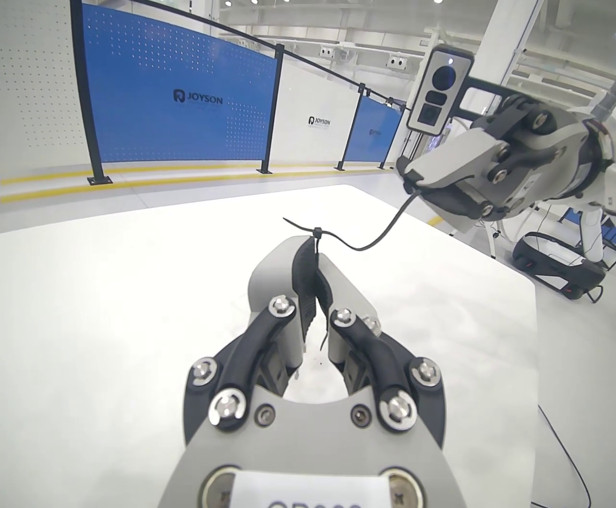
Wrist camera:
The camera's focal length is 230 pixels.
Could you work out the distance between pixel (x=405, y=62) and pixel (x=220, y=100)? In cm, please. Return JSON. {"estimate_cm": 441.3}
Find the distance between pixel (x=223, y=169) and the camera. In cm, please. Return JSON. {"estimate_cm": 230.9}
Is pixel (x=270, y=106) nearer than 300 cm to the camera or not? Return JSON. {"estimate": true}
